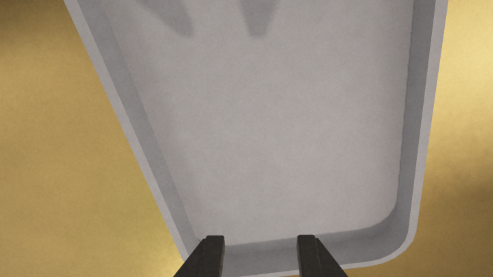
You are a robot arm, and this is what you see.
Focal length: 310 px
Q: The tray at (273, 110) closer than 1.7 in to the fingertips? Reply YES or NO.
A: NO.
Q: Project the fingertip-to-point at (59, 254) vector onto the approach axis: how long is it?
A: About 4 in.
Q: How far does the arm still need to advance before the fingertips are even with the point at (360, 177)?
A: About 4 in.
